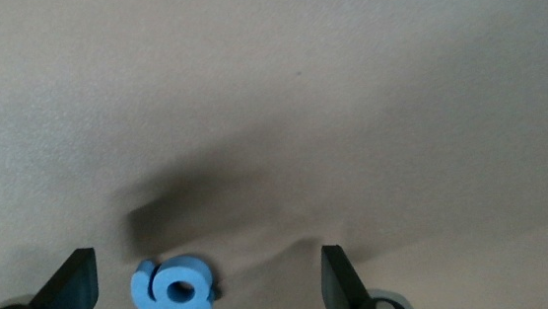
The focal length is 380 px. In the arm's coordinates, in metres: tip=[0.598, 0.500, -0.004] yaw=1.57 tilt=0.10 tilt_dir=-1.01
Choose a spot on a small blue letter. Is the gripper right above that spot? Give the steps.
Small blue letter: at (174, 290)
Going straight down, the gripper lands at: (209, 252)
Gap right in the image ≈ -0.015 m
Gap up in the image ≈ -0.016 m
Image right, in the arm's axes = (cos(yaw), sin(yaw)) = (cos(1.57), sin(1.57)) = (0.001, 1.000)
Image up, in the arm's axes = (-sin(yaw), cos(yaw)) = (-1.000, 0.001)
Move = gap right × image right + gap up × image up = -0.015 × (0.001, 1.000) + (-0.016) × (-1.000, 0.001) = (0.016, -0.015) m
New position = tip + move = (0.598, 0.500) + (0.016, -0.015) = (0.614, 0.485) m
Length of the move = √(0.016² + (-0.015)²) = 0.022 m
Lined up (within 0.02 m)? 0.022 ≥ 0.02, so no
